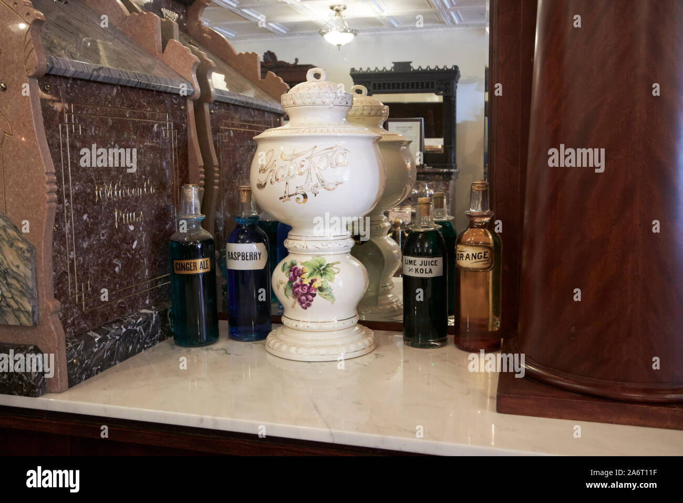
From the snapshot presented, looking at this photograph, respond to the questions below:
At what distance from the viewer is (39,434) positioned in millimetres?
970

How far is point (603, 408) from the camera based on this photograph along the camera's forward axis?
31.8 inches

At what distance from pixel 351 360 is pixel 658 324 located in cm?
53

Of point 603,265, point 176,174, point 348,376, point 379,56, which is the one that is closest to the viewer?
point 603,265

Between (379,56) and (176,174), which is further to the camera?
(379,56)

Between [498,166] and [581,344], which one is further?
[498,166]

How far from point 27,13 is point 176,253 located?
477 millimetres

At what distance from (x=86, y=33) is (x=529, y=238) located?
35.3 inches

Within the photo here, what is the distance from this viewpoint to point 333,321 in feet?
3.61

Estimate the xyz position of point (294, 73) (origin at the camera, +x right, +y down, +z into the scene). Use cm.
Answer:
(-18, -67, 221)

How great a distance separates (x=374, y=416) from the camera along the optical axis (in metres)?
0.85

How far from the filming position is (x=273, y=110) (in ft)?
5.48

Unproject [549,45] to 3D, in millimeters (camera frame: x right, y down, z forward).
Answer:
(304, -301, 858)

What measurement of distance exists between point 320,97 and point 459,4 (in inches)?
57.5

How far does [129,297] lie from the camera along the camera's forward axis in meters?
1.14

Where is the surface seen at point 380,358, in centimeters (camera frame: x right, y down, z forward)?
(7, 20, 111)

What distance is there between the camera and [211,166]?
1.36 m

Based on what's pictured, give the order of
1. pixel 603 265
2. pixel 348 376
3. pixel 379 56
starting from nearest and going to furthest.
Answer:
pixel 603 265, pixel 348 376, pixel 379 56

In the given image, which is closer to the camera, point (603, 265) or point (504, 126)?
point (603, 265)

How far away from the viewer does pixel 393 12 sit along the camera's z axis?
3.16 metres

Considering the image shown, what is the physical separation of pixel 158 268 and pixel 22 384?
1.20 ft

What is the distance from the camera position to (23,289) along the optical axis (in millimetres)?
916

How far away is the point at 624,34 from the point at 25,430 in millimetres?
1086
